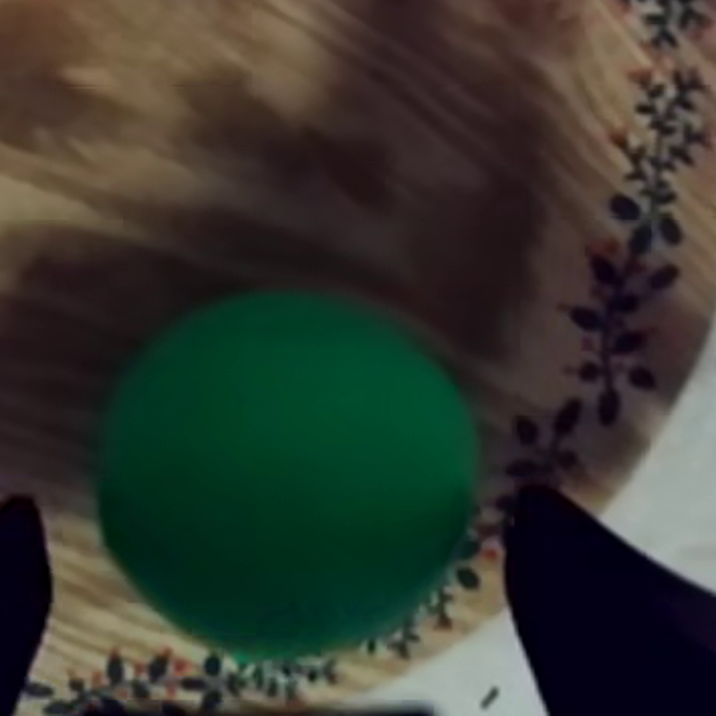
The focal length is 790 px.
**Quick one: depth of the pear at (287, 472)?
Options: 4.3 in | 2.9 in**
4.3 in

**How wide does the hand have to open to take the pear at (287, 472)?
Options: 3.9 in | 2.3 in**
2.3 in

